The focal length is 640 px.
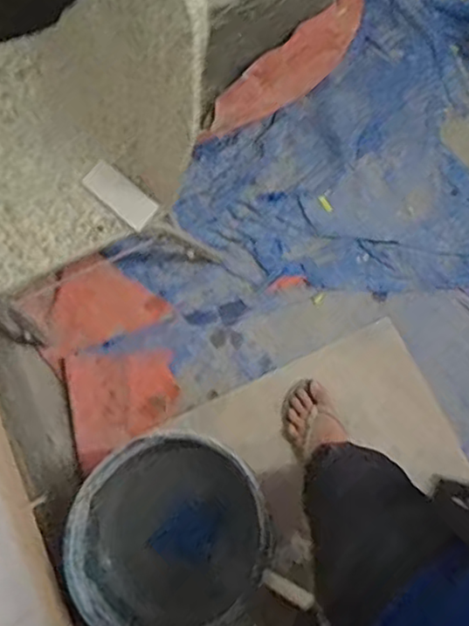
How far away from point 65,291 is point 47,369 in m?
0.174

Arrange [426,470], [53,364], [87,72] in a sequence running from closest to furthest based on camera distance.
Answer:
[87,72] → [426,470] → [53,364]

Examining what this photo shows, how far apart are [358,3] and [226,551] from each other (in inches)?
51.28

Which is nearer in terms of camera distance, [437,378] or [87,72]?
[87,72]

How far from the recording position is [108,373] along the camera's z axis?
4.704 ft

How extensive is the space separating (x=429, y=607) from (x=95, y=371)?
1017 millimetres

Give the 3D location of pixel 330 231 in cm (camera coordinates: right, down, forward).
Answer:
(23.0, -19.5, 149.5)

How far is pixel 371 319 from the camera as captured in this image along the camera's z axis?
1439 mm

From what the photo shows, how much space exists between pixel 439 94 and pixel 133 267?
879mm

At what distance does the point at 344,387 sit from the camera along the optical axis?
1.385 meters

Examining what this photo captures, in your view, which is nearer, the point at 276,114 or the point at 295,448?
the point at 295,448

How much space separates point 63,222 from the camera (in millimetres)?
1127

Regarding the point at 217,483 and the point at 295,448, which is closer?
the point at 217,483

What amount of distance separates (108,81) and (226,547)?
33.25 inches

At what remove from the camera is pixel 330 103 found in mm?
1559

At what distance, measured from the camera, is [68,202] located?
3.740ft

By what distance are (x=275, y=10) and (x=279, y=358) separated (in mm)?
779

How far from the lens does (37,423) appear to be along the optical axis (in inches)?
54.70

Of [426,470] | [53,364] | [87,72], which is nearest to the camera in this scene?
[87,72]

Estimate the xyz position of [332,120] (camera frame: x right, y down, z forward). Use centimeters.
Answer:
(24.7, -48.5, 155.0)

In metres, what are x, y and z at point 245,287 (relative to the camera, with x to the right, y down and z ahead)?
(0.029, -0.062, 1.477)

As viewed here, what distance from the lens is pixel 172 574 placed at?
1.158 metres

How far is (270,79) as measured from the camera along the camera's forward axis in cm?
153.4
